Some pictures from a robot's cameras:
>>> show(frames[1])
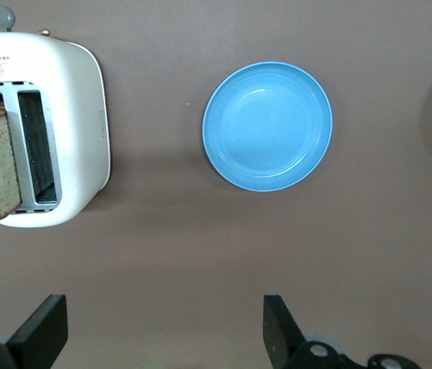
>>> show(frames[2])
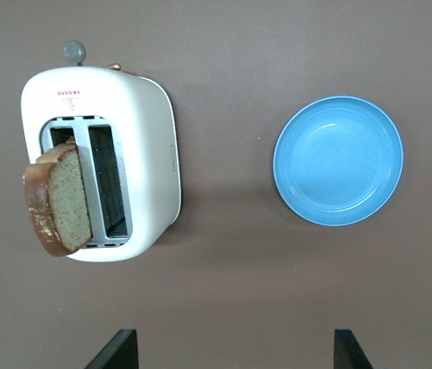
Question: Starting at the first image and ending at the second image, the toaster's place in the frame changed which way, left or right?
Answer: right

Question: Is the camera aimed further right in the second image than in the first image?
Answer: no

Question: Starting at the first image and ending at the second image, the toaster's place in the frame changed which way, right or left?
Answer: right

